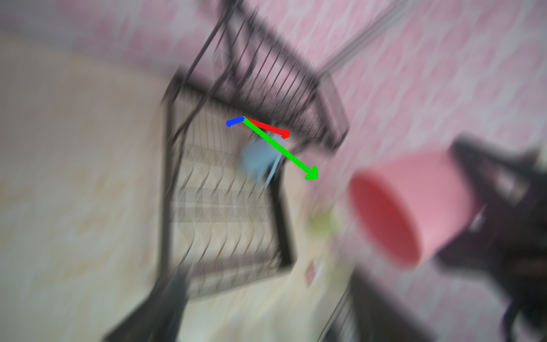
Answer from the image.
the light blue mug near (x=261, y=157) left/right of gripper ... left
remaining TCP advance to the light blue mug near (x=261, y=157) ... 0.37 meters
